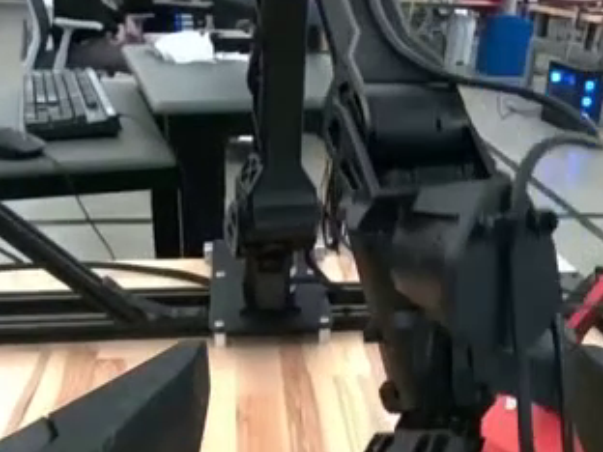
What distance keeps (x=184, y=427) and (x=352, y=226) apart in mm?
259

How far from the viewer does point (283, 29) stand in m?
0.519

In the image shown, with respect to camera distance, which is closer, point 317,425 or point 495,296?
point 495,296

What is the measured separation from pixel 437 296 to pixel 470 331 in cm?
2.1

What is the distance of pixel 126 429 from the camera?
2.91 inches

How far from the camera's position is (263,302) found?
2.137 feet

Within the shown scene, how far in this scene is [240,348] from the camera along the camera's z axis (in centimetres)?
63.2

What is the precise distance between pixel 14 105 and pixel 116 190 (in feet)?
0.994

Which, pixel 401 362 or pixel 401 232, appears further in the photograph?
pixel 401 362

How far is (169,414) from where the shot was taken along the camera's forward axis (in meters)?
0.086

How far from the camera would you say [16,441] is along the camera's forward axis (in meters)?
0.069

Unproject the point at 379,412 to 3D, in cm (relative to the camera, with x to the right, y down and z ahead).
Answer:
(7.0, 16.6, 54.5)

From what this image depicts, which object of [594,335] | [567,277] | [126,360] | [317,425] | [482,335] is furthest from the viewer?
[567,277]

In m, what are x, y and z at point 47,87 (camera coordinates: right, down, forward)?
(-0.486, -0.263, 1.242)

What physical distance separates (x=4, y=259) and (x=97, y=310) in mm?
184

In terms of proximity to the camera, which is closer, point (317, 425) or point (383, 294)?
point (383, 294)

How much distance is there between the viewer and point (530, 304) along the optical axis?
0.902ft

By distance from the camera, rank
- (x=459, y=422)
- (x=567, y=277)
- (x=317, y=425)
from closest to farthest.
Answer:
(x=459, y=422), (x=317, y=425), (x=567, y=277)

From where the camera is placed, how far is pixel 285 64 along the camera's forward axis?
0.533 metres

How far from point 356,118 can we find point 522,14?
17.952 feet

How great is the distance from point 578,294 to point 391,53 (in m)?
0.289

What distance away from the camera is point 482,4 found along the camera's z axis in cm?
521.9

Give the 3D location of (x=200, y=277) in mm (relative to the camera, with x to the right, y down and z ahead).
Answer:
(-120, 62, 752)
